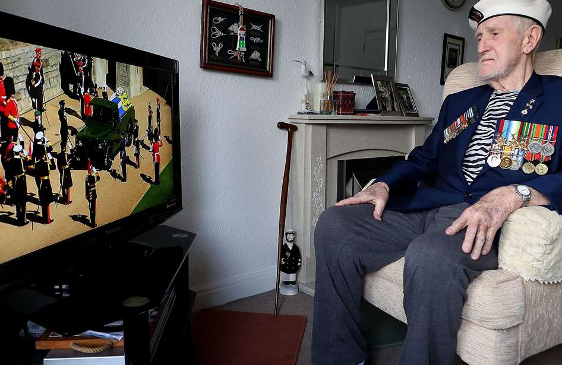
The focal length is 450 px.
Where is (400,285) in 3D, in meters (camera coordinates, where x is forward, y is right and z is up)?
(1.22, 0.32, -0.28)

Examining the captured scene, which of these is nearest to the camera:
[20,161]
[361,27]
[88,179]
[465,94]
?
[20,161]

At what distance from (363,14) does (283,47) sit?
566mm

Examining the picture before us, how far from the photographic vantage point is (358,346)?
1.34 metres

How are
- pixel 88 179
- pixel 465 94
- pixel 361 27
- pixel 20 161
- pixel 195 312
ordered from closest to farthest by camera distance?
pixel 20 161, pixel 88 179, pixel 465 94, pixel 195 312, pixel 361 27

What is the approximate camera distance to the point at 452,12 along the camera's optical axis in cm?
289

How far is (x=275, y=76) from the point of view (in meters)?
2.09

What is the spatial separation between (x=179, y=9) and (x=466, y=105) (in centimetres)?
114

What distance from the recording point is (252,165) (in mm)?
2076

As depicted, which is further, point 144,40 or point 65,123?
point 144,40

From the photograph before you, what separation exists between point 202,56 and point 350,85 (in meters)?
0.89

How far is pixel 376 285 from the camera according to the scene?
1.30 meters

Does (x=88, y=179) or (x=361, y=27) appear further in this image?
(x=361, y=27)

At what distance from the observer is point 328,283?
130 cm

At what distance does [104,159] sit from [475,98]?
3.87 ft

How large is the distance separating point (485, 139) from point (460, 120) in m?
0.13

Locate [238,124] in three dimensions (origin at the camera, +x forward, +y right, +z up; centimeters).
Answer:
(200, -18, 26)

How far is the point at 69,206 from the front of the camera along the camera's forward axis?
97 cm

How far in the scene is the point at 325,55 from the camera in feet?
7.34

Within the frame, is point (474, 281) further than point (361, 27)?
No

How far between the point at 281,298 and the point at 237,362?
603 mm

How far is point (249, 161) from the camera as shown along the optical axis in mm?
2064

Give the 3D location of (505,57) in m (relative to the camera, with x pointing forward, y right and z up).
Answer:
(1.38, 0.70, 0.39)
